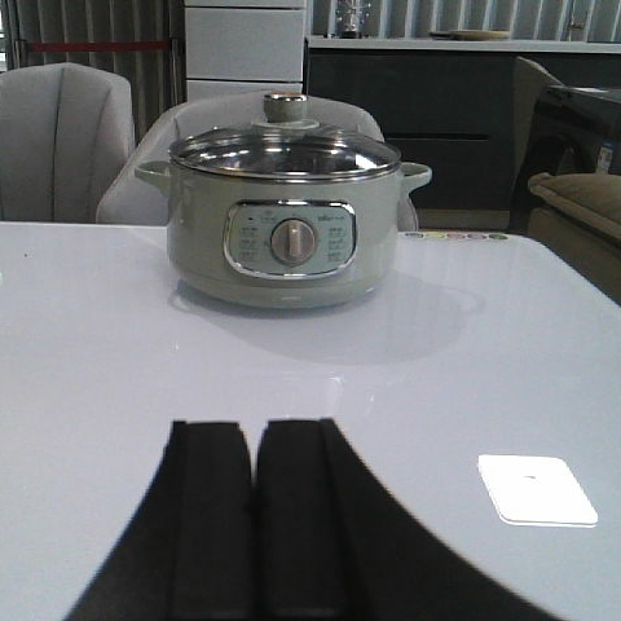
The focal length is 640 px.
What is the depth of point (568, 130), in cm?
190.9
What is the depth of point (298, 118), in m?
0.64
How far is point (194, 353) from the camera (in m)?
0.55
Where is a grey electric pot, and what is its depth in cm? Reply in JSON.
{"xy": [283, 203], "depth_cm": 56.2}
